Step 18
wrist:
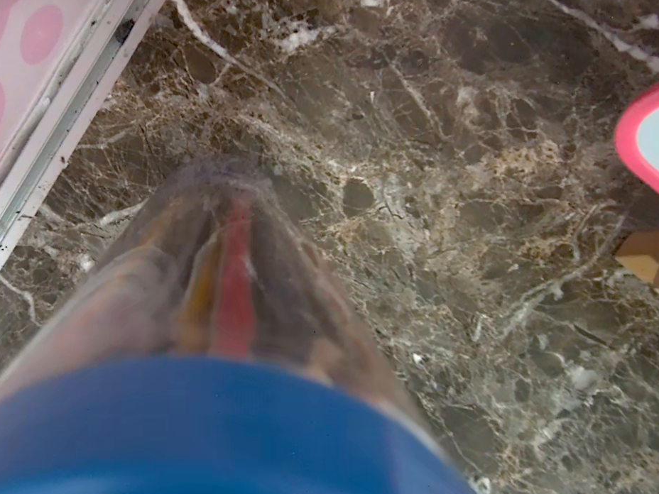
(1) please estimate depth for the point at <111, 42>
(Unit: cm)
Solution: 21.6 centimeters
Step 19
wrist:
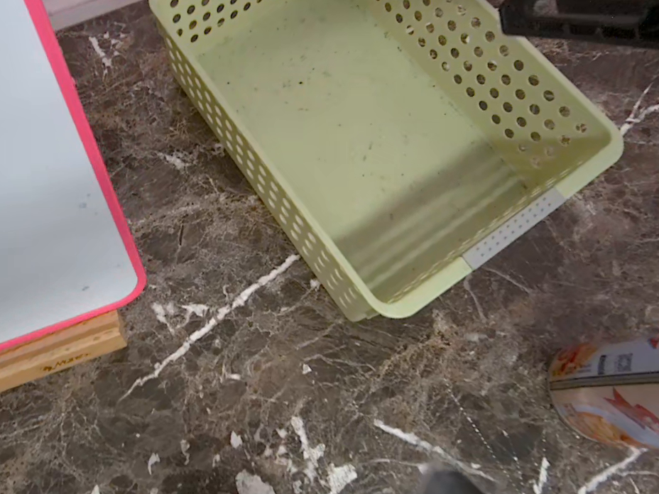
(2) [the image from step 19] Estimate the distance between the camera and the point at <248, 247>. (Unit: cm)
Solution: 38.8 centimeters
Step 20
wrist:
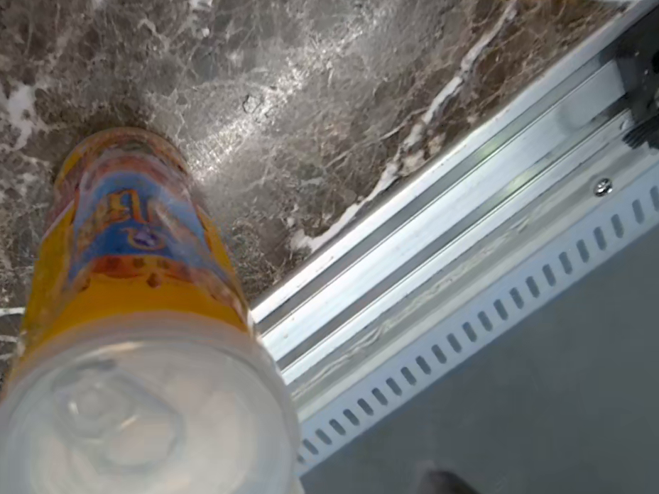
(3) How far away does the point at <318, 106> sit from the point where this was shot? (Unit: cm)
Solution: 22.7 centimeters
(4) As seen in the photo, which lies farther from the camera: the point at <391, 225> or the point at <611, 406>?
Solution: the point at <611, 406>
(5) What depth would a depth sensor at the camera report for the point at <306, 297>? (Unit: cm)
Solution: 27.5 centimeters
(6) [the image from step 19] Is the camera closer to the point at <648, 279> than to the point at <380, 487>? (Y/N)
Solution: N
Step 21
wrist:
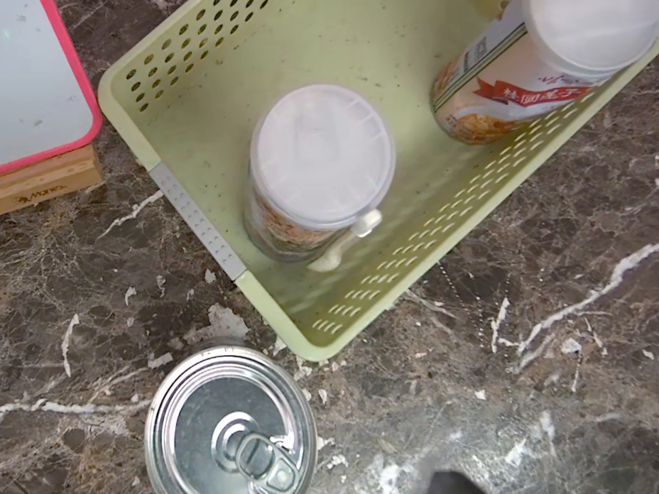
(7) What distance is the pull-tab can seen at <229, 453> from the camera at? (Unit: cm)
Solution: 23.8 centimeters
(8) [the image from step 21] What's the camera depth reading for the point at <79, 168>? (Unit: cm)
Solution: 27.9 centimeters
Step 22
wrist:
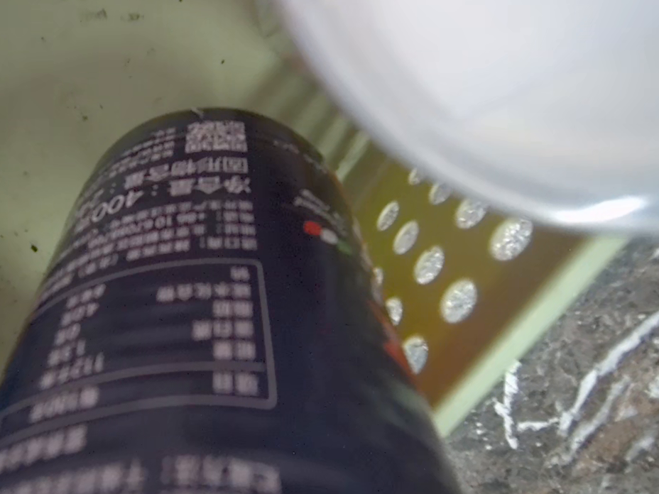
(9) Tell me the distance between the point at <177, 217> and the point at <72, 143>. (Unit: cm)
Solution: 9.5 centimeters
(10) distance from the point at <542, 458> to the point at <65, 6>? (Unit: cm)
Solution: 22.9 centimeters
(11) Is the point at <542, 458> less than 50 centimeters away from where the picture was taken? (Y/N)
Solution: Y
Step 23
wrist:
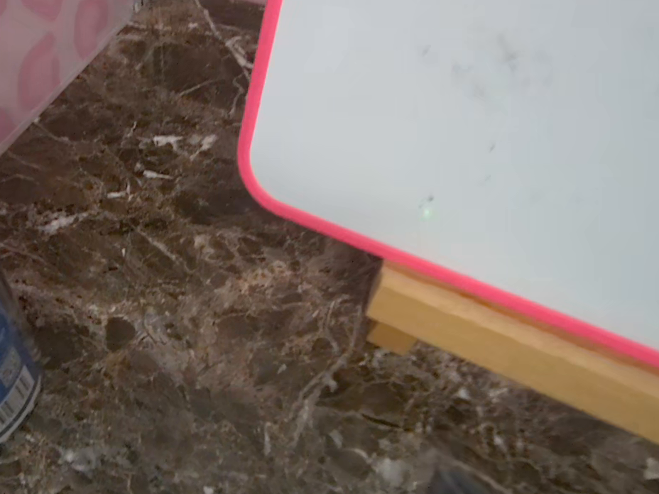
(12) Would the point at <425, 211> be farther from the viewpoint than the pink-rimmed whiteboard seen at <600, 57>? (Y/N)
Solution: Y
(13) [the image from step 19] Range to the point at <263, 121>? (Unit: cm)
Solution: 42.3 centimeters
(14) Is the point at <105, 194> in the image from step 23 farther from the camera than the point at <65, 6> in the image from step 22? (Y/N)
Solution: Y
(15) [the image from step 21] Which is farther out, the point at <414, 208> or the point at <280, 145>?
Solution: the point at <414, 208>
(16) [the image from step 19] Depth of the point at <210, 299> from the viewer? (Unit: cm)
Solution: 36.9 centimeters
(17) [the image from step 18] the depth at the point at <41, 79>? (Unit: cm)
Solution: 22.4 centimeters
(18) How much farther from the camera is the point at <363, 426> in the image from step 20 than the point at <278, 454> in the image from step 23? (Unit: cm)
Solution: 12.9 centimeters
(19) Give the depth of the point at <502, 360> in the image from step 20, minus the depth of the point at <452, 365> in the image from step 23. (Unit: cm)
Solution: 10.3 centimeters
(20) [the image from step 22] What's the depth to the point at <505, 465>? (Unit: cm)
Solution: 21.2 centimeters
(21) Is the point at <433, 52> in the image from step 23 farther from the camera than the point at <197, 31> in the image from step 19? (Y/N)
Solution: N
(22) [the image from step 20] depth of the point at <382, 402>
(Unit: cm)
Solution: 33.6 centimeters
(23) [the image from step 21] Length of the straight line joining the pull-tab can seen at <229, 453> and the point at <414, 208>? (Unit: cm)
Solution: 22.3 centimeters
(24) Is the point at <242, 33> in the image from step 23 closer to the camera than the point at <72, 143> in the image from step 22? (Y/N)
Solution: N
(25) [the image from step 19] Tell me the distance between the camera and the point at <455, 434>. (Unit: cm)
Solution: 38.4 centimeters
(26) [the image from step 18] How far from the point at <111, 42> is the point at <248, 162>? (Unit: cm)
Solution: 9.0 centimeters
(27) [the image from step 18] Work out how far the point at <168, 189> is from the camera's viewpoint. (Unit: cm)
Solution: 22.7 centimeters
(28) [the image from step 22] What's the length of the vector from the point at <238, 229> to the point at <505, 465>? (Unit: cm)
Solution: 17.5 centimeters
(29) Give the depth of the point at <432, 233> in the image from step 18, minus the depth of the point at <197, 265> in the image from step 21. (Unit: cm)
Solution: -9.2 centimeters
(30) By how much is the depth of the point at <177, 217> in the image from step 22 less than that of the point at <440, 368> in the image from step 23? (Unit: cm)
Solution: 17.3 centimeters
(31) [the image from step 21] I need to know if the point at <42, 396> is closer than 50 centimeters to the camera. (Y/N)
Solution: Y
